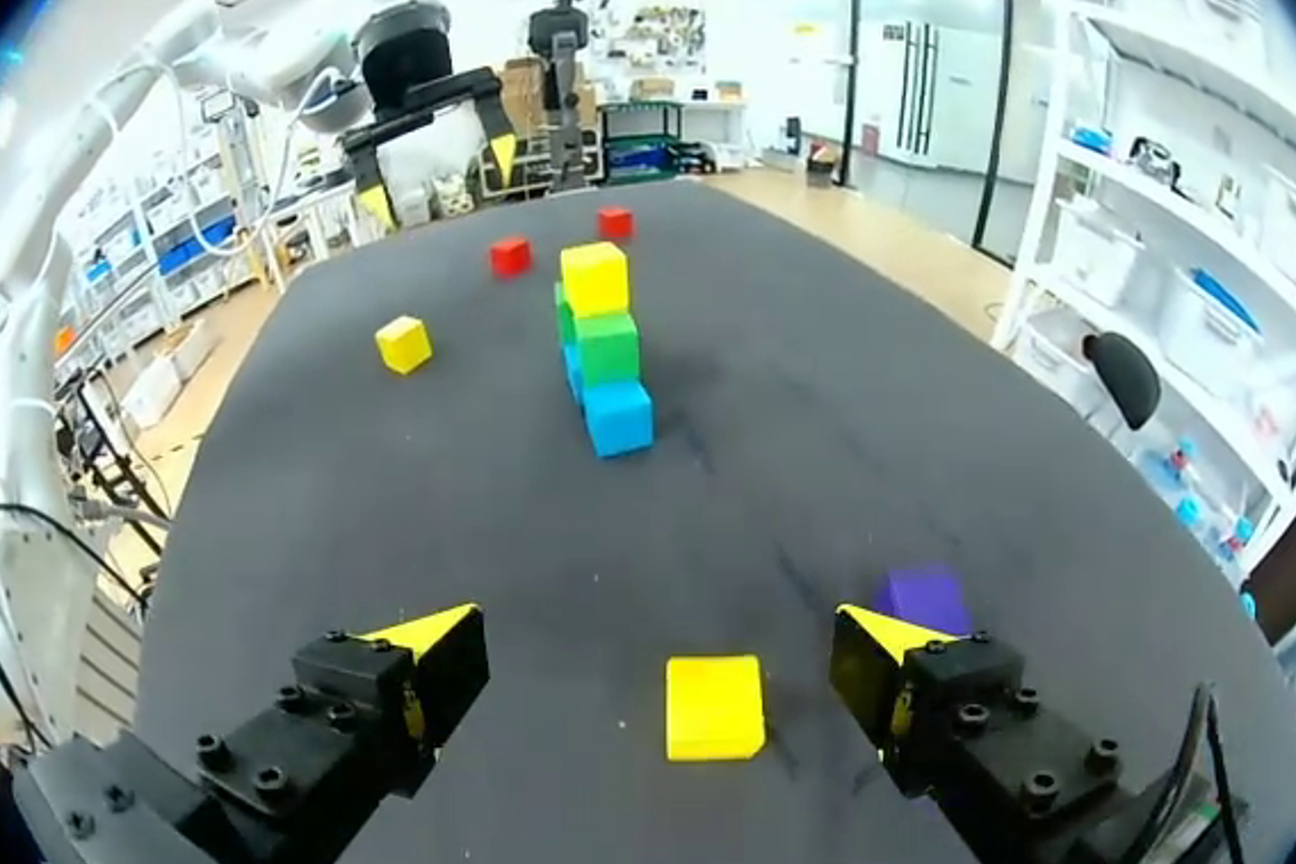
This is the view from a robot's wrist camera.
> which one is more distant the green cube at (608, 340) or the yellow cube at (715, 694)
the green cube
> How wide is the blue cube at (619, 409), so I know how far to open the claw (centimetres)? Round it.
~3 centimetres
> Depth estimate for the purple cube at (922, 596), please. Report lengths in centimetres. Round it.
~16 centimetres
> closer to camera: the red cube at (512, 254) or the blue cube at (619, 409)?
the blue cube
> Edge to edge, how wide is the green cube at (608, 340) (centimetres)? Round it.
~3 centimetres
